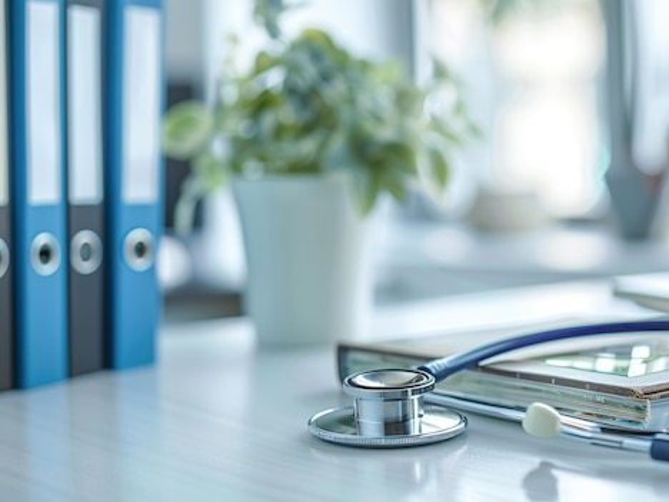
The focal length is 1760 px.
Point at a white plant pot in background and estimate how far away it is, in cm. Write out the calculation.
Location: (303, 259)
Edges: (286, 175), (322, 342)
Apparent span = √((322 − 286)² + (342 − 175)²) = 171 px
Physical span ≈ 12.0 cm
Distance = focal length × physical span / apparent span = 1760 × 12.0 / 171 = 123.5 cm
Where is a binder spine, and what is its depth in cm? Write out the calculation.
Location: (86, 291)
Edges: (86, 206), (86, 372)
Apparent span = 372 − 206 = 166 px
Physical span ≈ 10.5 cm
Distance = focal length × physical span / apparent span = 1760 × 10.5 / 166 = 111.3 cm
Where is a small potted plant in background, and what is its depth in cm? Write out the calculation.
Location: (313, 170)
Edges: (268, 342), (345, 50)
Apparent span = √((345 − 268)² + (342 − 50)²) = 302 px
Physical span ≈ 21.1 cm
Distance = focal length × physical span / apparent span = 1760 × 21.1 / 302 = 123.0 cm
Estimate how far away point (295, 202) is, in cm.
120.8
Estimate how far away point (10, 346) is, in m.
1.064
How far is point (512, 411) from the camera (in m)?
0.935
